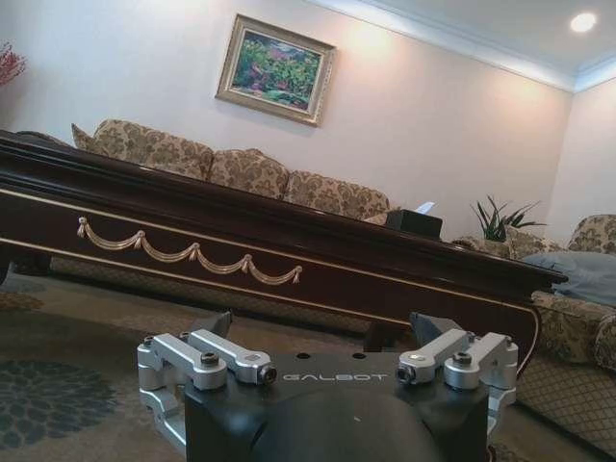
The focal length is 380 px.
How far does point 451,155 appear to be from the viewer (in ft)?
9.694

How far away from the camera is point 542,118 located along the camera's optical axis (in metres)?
3.104

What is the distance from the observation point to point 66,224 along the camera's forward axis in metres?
0.692

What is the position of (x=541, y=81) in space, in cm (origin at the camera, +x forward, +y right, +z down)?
(310.5, 198.3, -127.1)

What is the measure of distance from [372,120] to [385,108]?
0.149m

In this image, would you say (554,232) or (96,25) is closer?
(96,25)

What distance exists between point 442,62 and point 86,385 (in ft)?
10.266

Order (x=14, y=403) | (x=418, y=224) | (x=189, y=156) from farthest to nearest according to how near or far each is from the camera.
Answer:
(x=189, y=156) → (x=418, y=224) → (x=14, y=403)

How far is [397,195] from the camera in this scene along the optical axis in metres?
2.873

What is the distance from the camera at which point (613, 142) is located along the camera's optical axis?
106.52 inches

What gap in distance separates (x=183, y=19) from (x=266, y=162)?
46.91 inches

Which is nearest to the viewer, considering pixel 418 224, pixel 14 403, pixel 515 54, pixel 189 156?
pixel 14 403

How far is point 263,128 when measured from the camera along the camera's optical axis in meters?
2.709

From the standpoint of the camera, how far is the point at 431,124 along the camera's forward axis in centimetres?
292.6

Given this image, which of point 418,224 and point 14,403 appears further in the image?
point 418,224

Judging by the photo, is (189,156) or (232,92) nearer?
(189,156)

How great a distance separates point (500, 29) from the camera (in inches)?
112.71

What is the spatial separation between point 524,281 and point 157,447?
84.4 cm

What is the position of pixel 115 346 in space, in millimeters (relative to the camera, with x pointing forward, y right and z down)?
(1151, -578, 350)

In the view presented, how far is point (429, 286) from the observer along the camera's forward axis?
808mm

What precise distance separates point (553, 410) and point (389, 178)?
6.411ft

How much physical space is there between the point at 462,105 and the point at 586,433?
99.19 inches

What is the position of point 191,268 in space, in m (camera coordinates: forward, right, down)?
(0.734, -0.220, 0.067)
